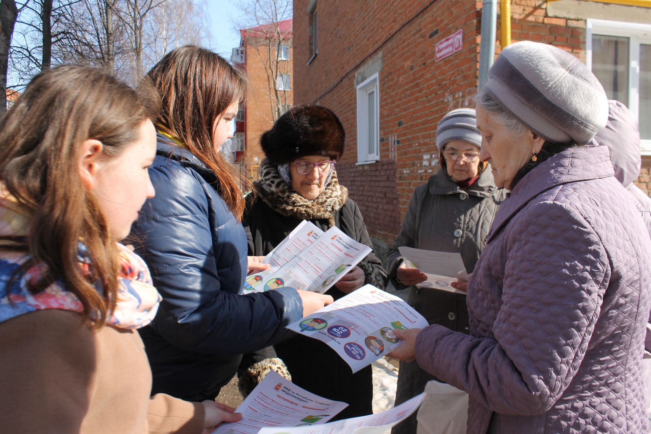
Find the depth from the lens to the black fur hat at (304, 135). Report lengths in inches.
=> 74.1in
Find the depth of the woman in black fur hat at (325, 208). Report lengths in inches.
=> 73.8in
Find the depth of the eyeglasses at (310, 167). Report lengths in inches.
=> 74.7in
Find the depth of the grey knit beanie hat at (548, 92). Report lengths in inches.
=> 46.2in
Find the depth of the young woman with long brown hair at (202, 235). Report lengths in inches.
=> 47.1in
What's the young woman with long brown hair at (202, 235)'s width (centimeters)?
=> 43.1cm
